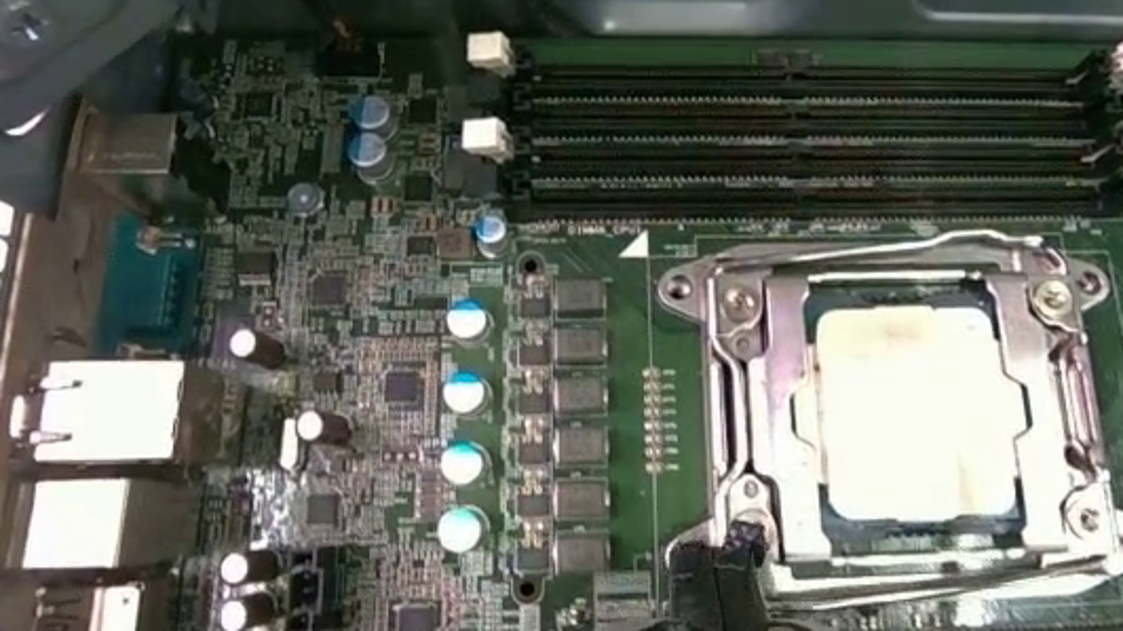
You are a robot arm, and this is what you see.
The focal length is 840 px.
Q: To pick up the cpu, how wide is it across (m)?
A: Looks like 0.045 meters.
Q: What distance separates the green motherboard from the camera (m)?
A: About 0.182 meters.
